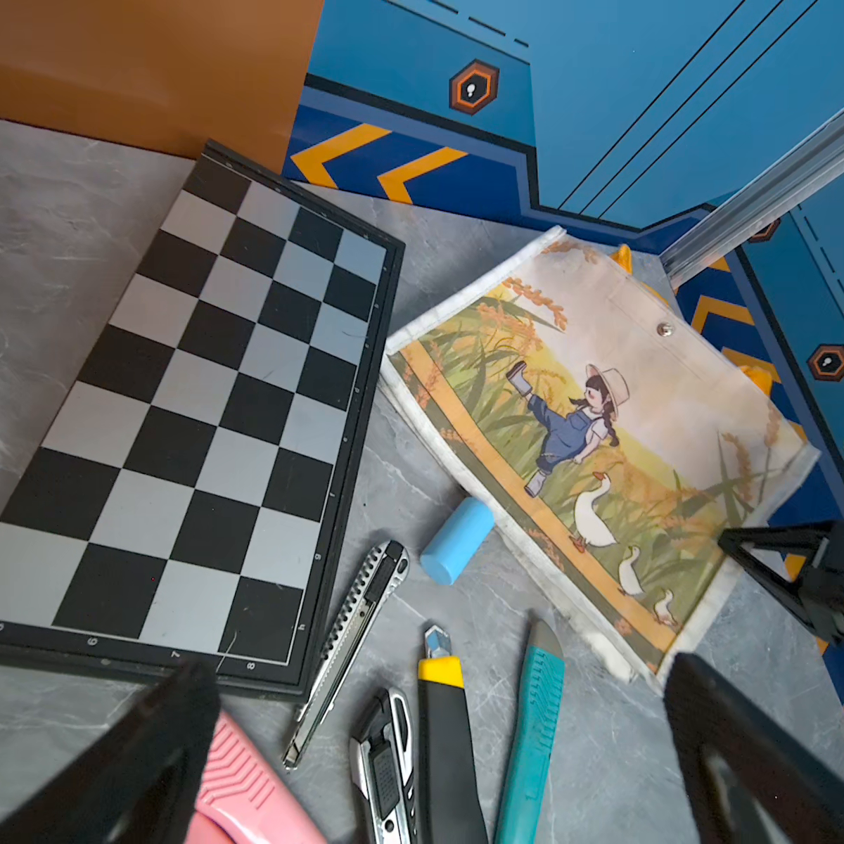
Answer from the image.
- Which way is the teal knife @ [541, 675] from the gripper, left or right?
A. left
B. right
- B. right
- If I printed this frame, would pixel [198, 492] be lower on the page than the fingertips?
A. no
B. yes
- A. no
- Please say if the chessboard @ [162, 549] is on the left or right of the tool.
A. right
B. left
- B. left
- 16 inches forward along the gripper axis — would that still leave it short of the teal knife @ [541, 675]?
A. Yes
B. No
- B. No
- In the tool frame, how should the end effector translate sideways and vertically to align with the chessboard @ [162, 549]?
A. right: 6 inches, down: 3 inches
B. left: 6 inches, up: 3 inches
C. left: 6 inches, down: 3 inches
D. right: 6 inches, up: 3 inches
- C. left: 6 inches, down: 3 inches
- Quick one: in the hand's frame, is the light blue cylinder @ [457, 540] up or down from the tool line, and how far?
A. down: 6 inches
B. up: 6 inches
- A. down: 6 inches
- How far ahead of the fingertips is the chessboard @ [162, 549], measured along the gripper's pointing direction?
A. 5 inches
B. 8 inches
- A. 5 inches
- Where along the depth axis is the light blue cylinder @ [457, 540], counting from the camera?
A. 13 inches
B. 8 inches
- A. 13 inches
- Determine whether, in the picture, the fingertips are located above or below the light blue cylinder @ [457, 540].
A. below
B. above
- A. below
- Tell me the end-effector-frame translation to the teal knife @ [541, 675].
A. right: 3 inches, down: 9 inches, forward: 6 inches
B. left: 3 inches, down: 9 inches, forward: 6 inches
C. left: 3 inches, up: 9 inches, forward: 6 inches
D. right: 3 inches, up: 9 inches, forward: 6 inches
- A. right: 3 inches, down: 9 inches, forward: 6 inches
